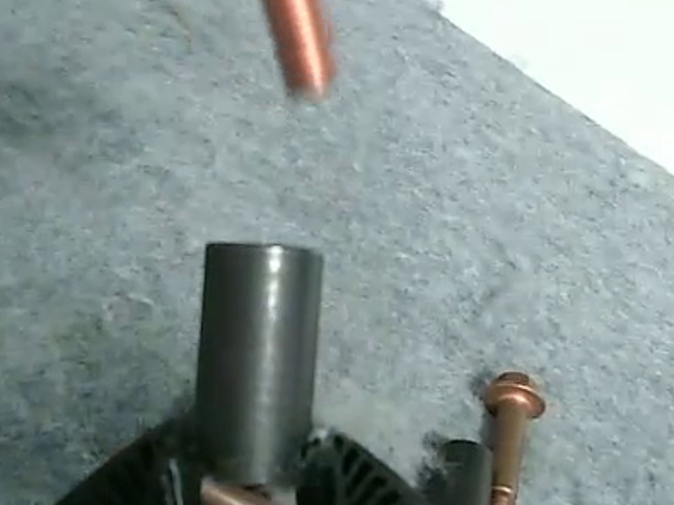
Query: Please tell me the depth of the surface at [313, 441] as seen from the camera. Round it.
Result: 12cm.
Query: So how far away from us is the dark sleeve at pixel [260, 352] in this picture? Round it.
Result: 12cm.
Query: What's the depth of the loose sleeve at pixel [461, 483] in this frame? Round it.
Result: 22cm.
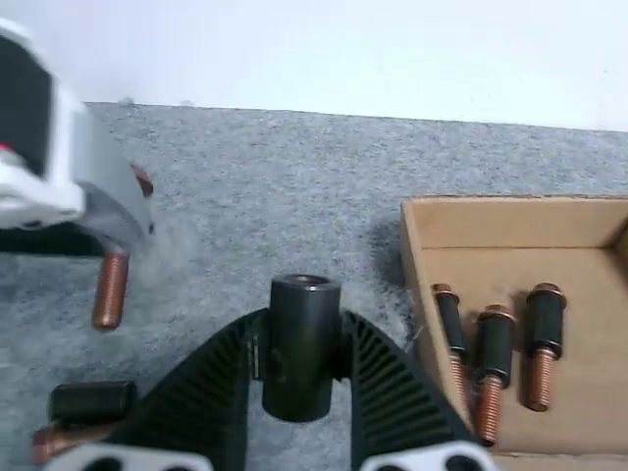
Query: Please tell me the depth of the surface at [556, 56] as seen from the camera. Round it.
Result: 39cm.
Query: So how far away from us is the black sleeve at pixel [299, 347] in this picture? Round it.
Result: 12cm.
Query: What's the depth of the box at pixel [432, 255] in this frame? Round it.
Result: 29cm.
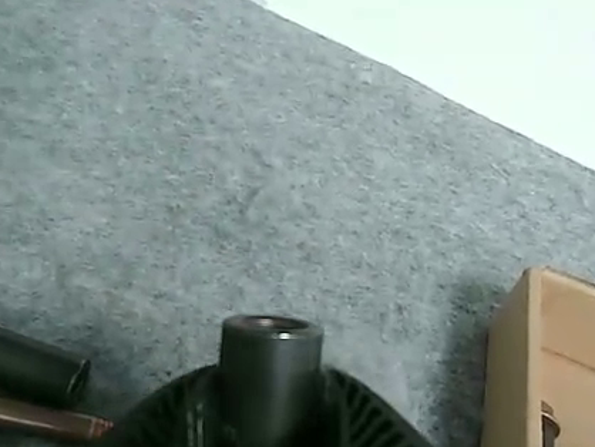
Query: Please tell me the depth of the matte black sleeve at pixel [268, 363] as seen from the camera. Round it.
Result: 11cm.
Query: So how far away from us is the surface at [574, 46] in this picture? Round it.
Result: 40cm.
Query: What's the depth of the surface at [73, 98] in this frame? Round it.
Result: 31cm.
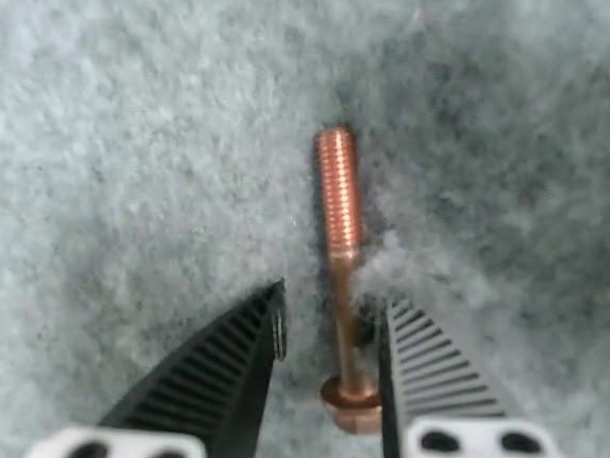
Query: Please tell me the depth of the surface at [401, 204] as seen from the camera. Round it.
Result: 12cm.
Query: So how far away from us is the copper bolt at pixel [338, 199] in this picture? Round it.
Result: 12cm.
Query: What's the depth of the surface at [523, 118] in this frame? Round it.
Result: 11cm.
